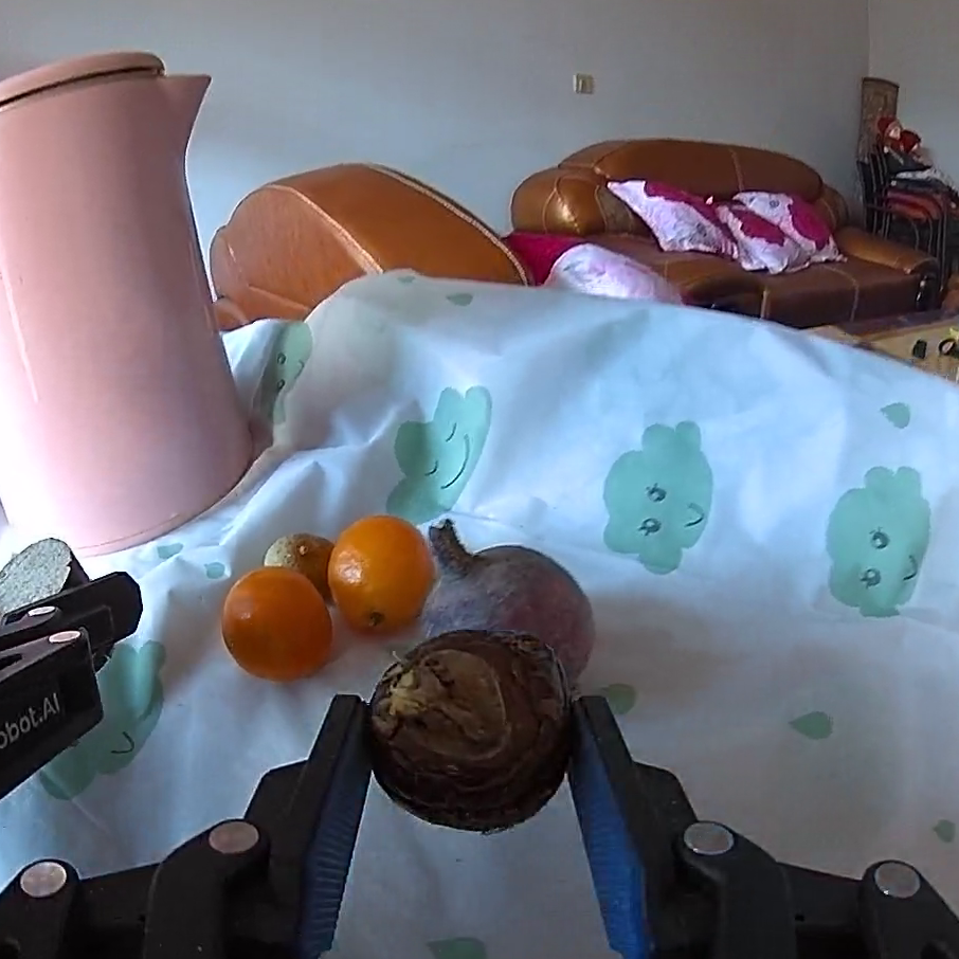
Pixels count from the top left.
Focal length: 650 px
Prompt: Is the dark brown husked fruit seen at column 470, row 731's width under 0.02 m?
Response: No

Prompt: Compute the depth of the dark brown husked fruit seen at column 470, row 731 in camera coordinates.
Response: Roughly 0.105 m

